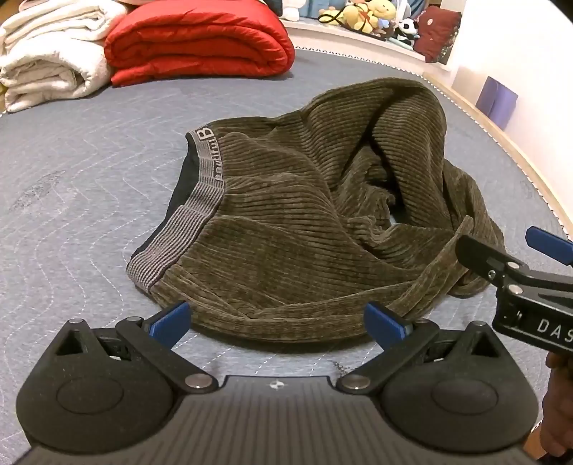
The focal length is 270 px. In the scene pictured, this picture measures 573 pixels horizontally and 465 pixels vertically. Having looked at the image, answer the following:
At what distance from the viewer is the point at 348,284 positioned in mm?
281

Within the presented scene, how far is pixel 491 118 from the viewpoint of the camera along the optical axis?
935mm

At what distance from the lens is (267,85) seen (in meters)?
0.691

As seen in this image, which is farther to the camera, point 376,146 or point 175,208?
point 376,146

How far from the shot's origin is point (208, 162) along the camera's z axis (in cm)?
39.3

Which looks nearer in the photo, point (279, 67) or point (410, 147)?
point (410, 147)

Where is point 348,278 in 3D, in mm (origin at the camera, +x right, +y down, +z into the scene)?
(77, 41, 284)

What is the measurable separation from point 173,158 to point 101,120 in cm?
31.0

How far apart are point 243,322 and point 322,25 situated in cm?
143.8

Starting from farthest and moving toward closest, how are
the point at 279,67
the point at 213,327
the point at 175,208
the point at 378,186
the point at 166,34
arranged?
the point at 279,67, the point at 166,34, the point at 378,186, the point at 175,208, the point at 213,327

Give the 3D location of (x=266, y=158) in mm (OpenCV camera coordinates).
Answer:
(-19, -127, 397)

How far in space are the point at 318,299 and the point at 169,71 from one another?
79.8cm

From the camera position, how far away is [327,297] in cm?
27.6

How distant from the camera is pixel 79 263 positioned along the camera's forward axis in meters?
0.278

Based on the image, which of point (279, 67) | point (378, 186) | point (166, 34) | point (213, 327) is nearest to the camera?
point (213, 327)

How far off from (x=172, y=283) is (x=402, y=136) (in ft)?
1.216

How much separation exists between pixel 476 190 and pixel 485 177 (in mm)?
362

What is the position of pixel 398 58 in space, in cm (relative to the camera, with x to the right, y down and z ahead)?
(64.9, -99.1, 109.6)

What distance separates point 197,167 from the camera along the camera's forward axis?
0.384m

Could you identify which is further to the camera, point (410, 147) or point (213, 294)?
point (410, 147)

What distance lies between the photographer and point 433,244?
297mm

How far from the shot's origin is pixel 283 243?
289 mm

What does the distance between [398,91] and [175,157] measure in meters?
0.398
